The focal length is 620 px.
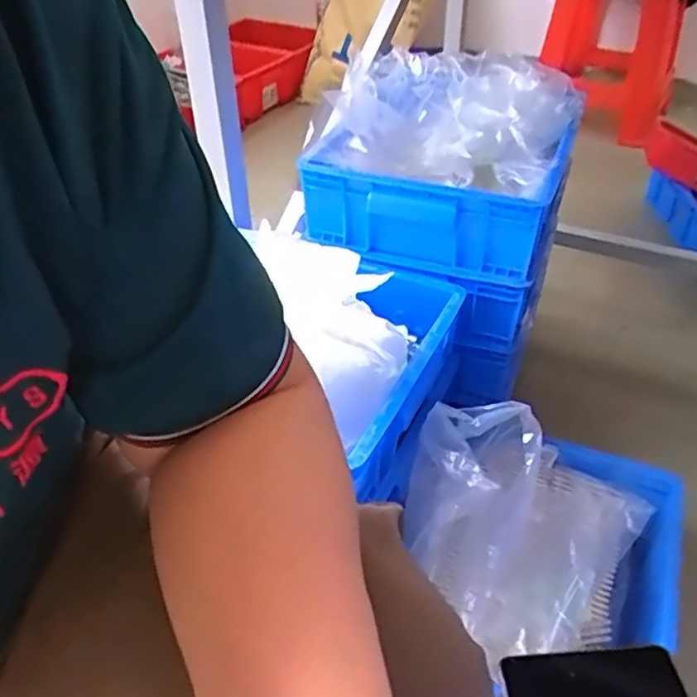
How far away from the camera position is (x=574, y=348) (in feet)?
3.888

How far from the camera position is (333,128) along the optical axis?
0.772 meters

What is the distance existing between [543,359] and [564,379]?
6.2 cm

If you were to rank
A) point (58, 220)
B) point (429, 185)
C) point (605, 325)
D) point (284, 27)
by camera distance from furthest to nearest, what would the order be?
point (284, 27), point (605, 325), point (429, 185), point (58, 220)

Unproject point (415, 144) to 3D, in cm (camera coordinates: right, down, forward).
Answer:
(8.7, -26.2, 80.3)

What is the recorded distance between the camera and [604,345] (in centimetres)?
113.4

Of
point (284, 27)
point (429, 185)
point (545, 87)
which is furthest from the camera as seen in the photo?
point (284, 27)

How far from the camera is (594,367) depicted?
1196mm

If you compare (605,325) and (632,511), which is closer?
(632,511)

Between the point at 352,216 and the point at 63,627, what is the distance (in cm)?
55.1

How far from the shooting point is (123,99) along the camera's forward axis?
8.17 inches

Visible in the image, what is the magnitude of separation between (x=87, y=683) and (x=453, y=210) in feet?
1.846

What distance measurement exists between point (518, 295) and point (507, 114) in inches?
9.26

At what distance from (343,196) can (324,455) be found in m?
0.500

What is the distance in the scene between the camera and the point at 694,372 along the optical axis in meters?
1.102

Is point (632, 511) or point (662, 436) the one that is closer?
point (632, 511)

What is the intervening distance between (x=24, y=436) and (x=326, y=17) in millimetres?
1708

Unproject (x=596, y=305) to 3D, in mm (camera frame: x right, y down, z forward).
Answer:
(450, -77, 1134)

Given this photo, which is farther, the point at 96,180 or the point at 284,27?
the point at 284,27

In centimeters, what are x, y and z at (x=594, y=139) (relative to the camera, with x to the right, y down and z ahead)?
(65.8, -55.8, 166.9)

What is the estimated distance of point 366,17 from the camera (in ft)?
5.071

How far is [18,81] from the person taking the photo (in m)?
0.180

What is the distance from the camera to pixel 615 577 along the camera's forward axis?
0.682m
